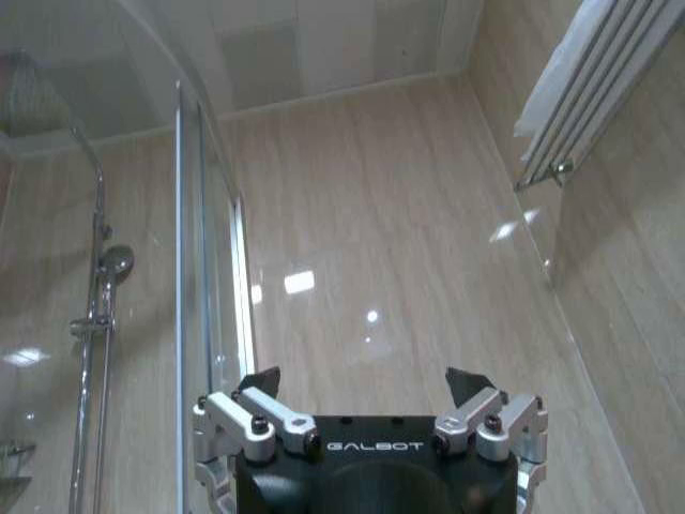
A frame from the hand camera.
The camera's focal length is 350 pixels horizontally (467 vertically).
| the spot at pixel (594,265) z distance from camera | 101.3 centimeters |
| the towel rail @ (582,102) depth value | 84.4 centimeters |
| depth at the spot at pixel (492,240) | 128.0 centimeters |
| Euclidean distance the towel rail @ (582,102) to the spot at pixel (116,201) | 151.1 centimeters |
